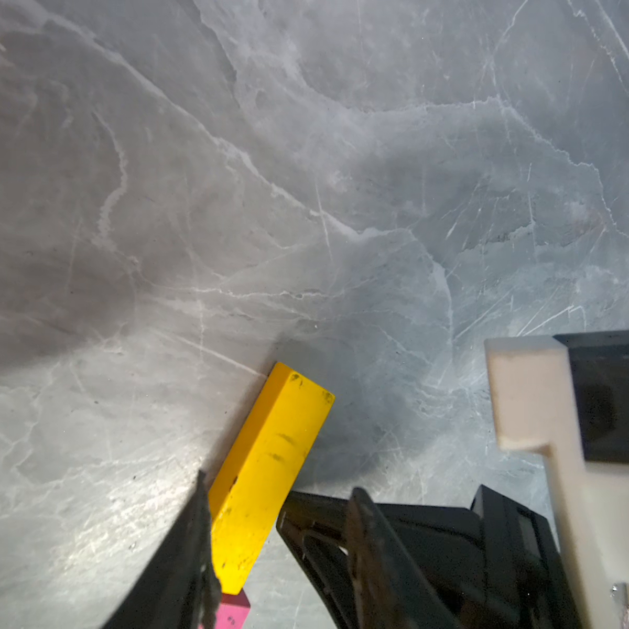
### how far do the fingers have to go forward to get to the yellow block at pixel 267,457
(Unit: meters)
0.045

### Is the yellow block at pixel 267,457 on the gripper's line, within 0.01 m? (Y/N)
N

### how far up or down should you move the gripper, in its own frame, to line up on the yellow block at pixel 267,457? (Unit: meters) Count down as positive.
0.032

